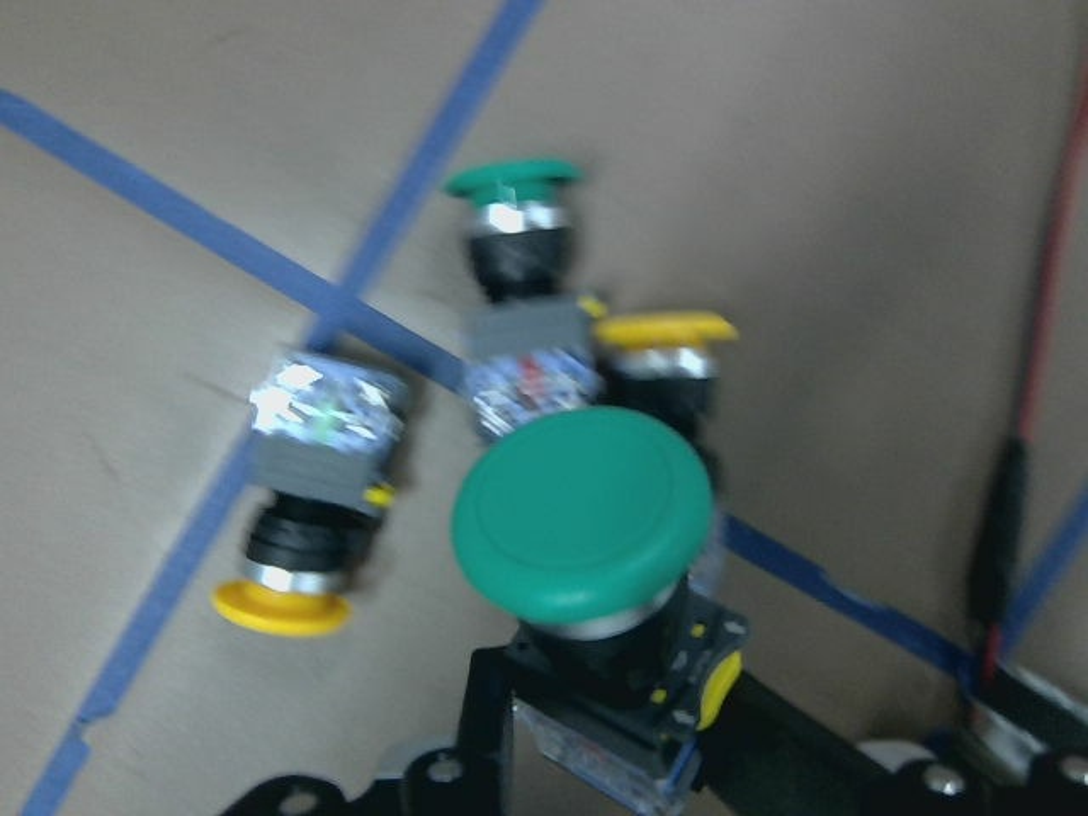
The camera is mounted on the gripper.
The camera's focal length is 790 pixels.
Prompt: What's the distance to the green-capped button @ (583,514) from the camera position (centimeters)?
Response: From the viewpoint of this photo, the green-capped button @ (583,514) is 11.5 centimeters away.

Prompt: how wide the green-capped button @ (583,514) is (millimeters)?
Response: A gripper closing on the green-capped button @ (583,514) needs an opening of about 39 millimeters.

